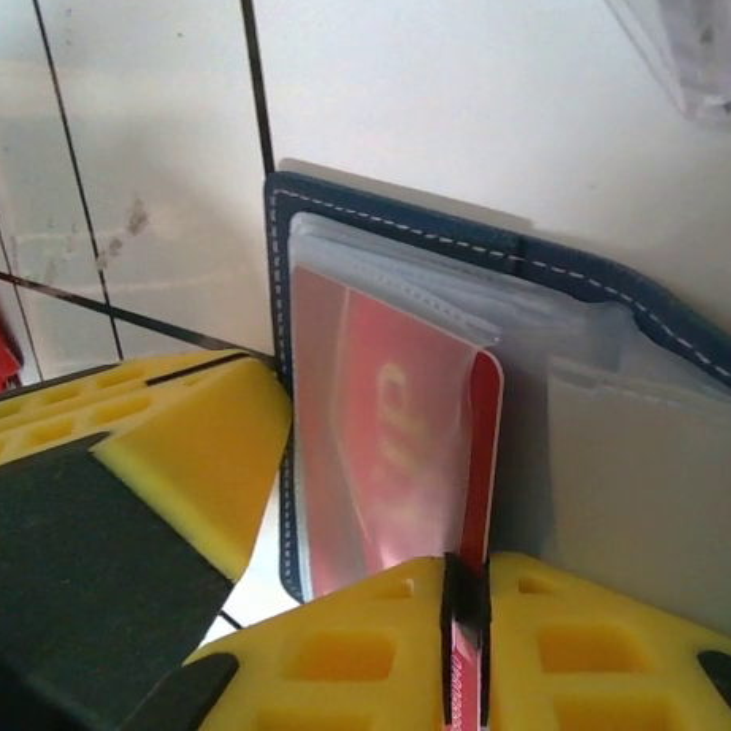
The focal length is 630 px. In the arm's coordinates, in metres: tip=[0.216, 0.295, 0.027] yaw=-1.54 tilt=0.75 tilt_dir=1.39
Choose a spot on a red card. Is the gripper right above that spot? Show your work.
Red card: at (482, 430)
Where the gripper would land: (465, 588)
Error right in the picture: about 0.004 m
Error up in the picture: about 0.027 m
Picture right, in the arm's axes = (cos(yaw), sin(yaw)) = (cos(-1.54), sin(-1.54)) = (0.031, -1.000)
Picture up, in the arm's axes = (-sin(yaw), cos(yaw)) = (1.000, 0.031)
Move = error right * picture right + error up * picture up = 0.004 * (0.031, -1.000) + 0.027 * (1.000, 0.031) = (0.027, -0.003) m
Target = tip + move = (0.216, 0.295) + (0.027, -0.003) = (0.243, 0.292) m
Distance to move = sqrt(0.027^2 + (-0.003)^2) = 0.027 m
Lined up (within 0.02 m)? 0.027 >= 0.02, so no
